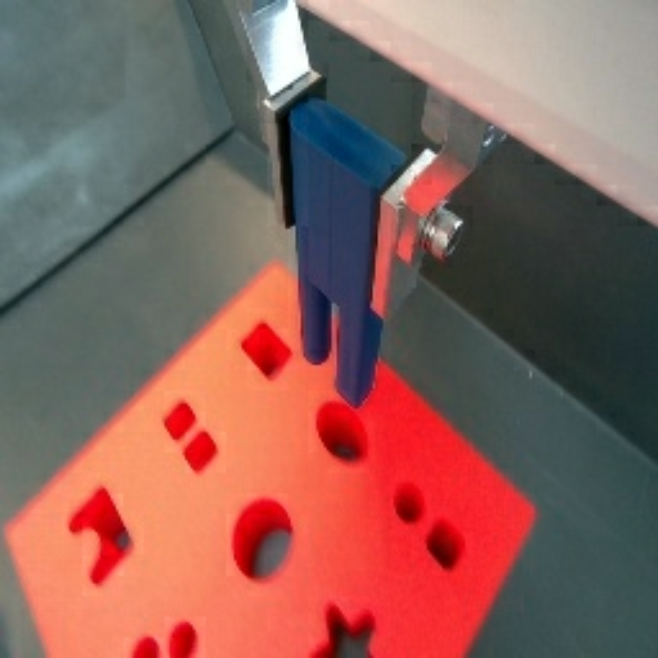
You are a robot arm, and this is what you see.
I need the depth offset of the spot at column 29, row 268 relative to the spot at column 564, row 556, please. (in inches)

It's 5.9 in farther away.

Tell me the distance between the camera and the spot at column 266, row 147. (in inches)

Roughly 18.8 in from the viewpoint.

Depth reading at the spot at column 209, row 451 in inches?

Estimated at 10.9 in.

Would you say the spot at column 186, row 417 lies more than 23 in from where the camera is? (yes/no)

No.

Estimate how far the spot at column 83, row 481 lies from the spot at column 564, row 556 in the physical scene. (in inches)

About 12.4 in, straight-line.

Give me the direct distance from the spot at column 209, row 451 to the spot at column 186, row 417. (in inches)

About 1.0 in, straight-line.

